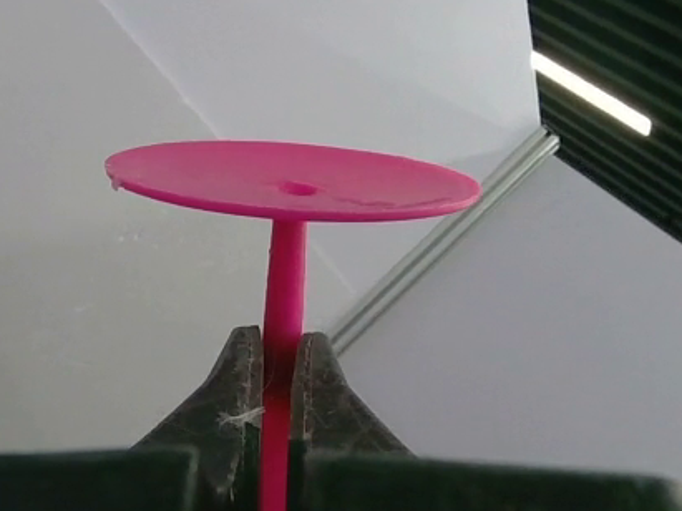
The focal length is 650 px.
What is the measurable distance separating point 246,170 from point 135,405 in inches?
25.98

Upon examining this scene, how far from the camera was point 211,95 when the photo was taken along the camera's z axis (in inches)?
20.81

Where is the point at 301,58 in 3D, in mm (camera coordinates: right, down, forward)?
(-36, -172, 571)

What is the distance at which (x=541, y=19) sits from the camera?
2874 millimetres

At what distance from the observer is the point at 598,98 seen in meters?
2.997

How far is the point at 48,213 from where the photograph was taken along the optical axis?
0.489 meters

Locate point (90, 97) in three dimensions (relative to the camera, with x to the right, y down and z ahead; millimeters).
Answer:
(-179, -113, 452)

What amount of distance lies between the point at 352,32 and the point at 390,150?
0.183 metres

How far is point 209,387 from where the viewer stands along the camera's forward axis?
4.11 inches

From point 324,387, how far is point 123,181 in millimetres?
53

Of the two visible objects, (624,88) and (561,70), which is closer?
(624,88)

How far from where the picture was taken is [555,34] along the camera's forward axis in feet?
9.458

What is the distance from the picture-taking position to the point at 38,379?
59.7cm

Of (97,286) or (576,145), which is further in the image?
(576,145)

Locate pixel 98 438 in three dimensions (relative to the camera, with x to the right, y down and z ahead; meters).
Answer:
(-0.282, 0.213, 0.729)

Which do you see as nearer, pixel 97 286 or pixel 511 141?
pixel 97 286

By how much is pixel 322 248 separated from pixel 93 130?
36.4 cm

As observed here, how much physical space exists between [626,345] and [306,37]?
0.565 metres

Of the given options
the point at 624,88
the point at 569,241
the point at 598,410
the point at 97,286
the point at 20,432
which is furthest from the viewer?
the point at 624,88

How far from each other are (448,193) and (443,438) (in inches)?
30.60

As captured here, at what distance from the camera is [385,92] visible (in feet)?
2.234

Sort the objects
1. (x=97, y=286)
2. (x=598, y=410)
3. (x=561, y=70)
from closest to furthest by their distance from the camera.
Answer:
(x=97, y=286) → (x=598, y=410) → (x=561, y=70)

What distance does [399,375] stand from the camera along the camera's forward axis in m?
0.910
